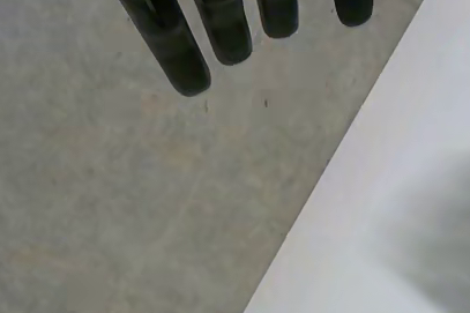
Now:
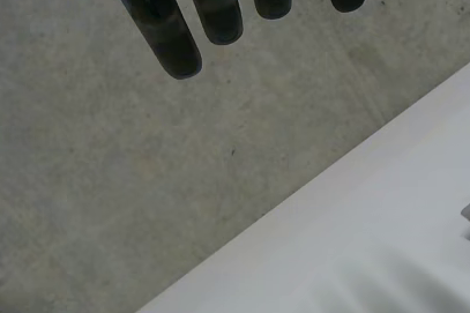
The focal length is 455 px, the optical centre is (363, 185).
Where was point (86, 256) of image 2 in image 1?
[162, 280]
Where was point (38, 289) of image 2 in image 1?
out of view
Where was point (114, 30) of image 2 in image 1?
[68, 9]
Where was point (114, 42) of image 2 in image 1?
[75, 24]
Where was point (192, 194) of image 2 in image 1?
[243, 167]
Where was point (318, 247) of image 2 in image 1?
[436, 154]
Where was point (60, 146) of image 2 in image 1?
[76, 171]
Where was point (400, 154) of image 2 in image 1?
out of view
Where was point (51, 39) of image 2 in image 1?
[3, 51]
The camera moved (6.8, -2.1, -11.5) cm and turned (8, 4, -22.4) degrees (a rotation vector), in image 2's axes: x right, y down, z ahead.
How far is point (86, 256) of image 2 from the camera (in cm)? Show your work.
Same point in image 1: (162, 280)
Lens distortion: small
Without the rotation = (162, 280) rotated by (-8, -4, 22.4) degrees = (82, 254)
Disparity in x = 82 − 86 = -4 px, too small to triangulate
Depth ≈ 59.9 cm
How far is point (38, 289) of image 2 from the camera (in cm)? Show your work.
Same point in image 1: out of view, so can't triangulate
Depth ≈ 58.6 cm
